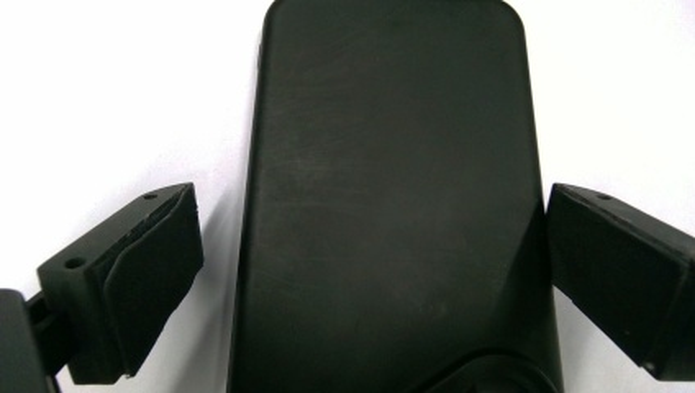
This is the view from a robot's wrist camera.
Q1. what depth is the spot at column 330, row 244 at
(Unit: inches) A rough figure will do.
A1. approximately 3 inches

Q2. If I'm looking through this camera, how far away is the spot at column 289, row 326 (inches)? A rough figure will do.
A2. approximately 3 inches

Q3. Report the depth value at the spot at column 571, row 107. (Unit: inches) A rough figure will do.
A3. approximately 4 inches

Q4. Camera-to-spot at column 68, row 184 range (inches)? A rough figure will do.
A4. approximately 4 inches

Q5. If you stretched a string from the spot at column 571, row 107 straight to the spot at column 59, row 184, how long would it be (inches)? A rough figure will do.
A5. approximately 6 inches

